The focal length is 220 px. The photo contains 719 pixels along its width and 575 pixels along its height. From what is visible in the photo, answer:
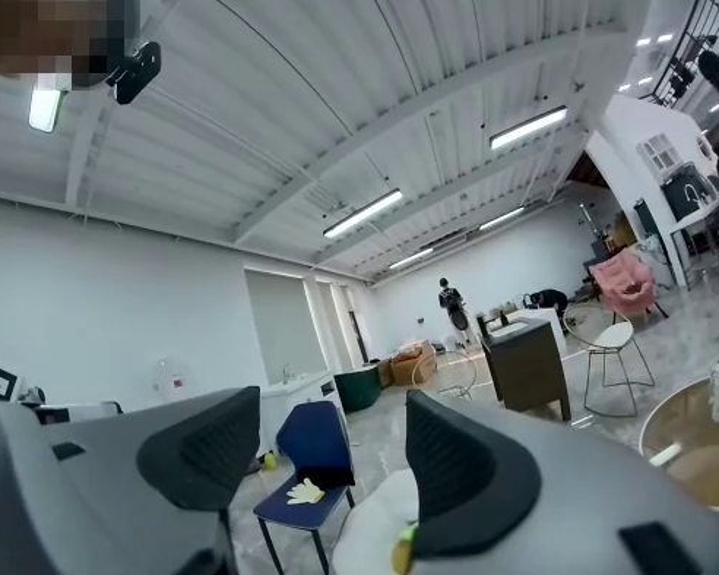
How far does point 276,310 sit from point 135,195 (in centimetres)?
241.0

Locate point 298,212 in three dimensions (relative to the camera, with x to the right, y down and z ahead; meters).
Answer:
(-0.817, -1.027, 2.851)

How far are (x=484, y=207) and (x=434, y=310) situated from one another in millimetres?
2672

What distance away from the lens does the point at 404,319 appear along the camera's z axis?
18.500ft

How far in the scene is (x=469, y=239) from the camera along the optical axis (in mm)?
5002

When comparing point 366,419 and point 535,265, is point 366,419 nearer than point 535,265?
Yes

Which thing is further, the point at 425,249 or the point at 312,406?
the point at 425,249

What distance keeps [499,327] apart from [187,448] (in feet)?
7.747

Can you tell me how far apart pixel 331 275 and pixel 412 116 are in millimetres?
3782

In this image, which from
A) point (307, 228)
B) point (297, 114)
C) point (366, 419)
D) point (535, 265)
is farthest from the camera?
point (535, 265)

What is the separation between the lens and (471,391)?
255.8cm

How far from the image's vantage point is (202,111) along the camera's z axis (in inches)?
44.48

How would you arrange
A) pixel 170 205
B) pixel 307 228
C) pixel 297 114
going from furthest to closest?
pixel 307 228
pixel 170 205
pixel 297 114

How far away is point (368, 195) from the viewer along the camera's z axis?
9.912 feet

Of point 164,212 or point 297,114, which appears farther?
point 164,212

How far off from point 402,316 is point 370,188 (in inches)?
142.49

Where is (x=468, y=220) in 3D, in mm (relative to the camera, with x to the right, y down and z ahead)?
(2494, -1510, 4726)

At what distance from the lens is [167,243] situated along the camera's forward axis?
1.912 metres

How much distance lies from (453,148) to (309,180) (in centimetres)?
196.1

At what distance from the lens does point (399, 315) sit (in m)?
5.690

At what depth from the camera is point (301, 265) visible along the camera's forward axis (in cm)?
418.7

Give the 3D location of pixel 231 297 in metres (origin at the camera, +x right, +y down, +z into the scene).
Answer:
(-1.597, 0.132, 2.484)

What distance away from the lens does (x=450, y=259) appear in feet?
17.210
